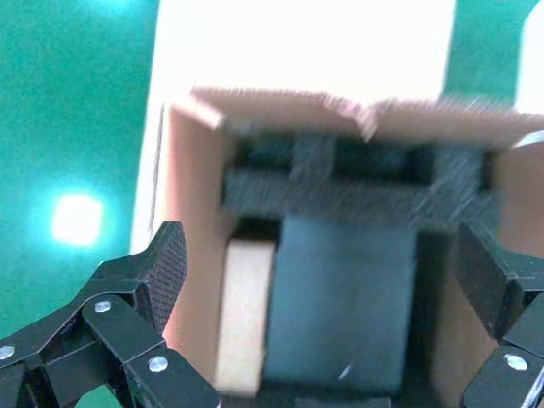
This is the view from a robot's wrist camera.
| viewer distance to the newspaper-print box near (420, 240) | Can't see any newspaper-print box |
